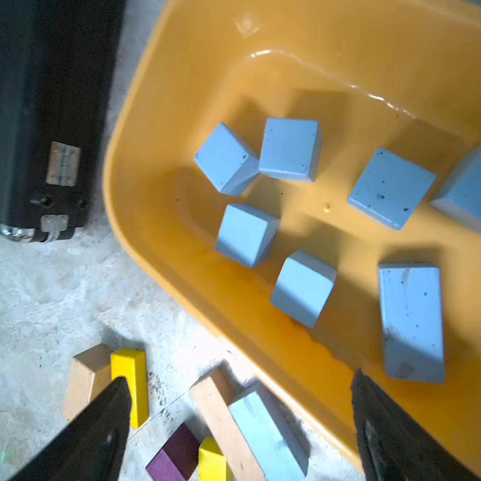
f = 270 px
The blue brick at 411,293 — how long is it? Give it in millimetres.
62 millimetres
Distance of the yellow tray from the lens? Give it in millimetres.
138 millimetres
